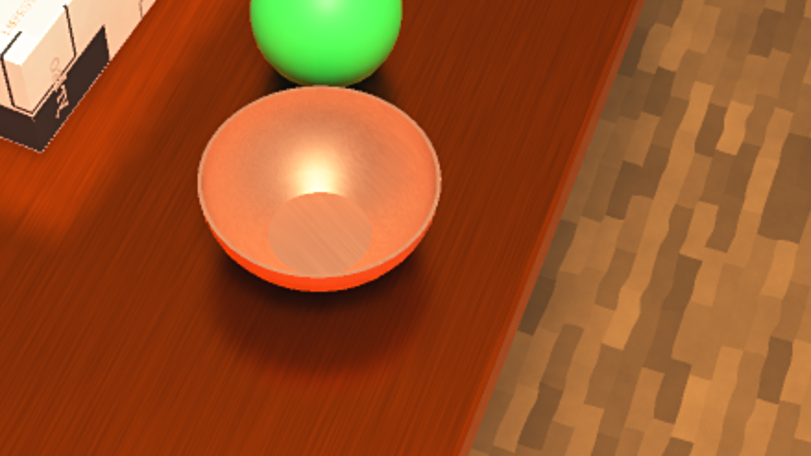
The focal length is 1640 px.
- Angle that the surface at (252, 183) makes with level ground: 45 deg
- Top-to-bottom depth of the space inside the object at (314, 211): 3 cm
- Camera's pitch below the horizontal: 53 deg
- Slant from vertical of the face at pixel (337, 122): 30 deg
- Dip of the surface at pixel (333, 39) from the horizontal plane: 65 deg
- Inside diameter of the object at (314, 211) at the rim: 8 cm
